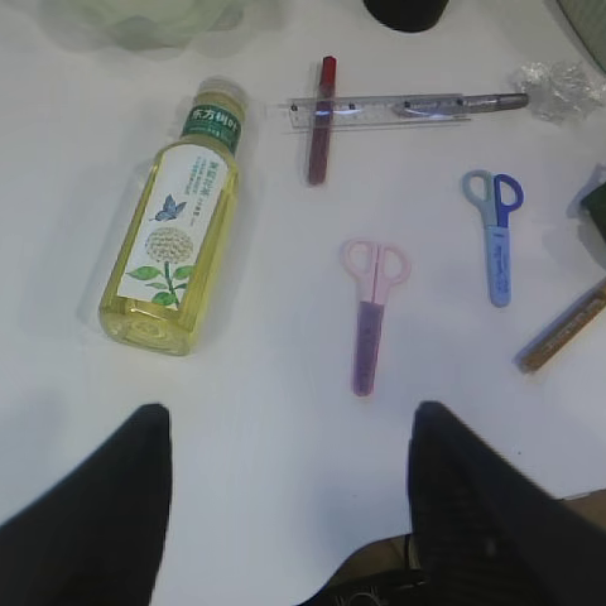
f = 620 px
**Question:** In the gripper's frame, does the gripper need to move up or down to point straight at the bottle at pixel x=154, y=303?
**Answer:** Down

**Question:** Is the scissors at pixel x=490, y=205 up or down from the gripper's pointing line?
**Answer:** Down

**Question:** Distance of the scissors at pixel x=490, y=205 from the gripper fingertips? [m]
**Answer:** 0.439 m

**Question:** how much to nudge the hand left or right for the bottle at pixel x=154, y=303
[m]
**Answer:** Left: 0.077 m

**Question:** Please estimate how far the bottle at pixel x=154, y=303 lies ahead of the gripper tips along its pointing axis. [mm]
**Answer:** 234 mm

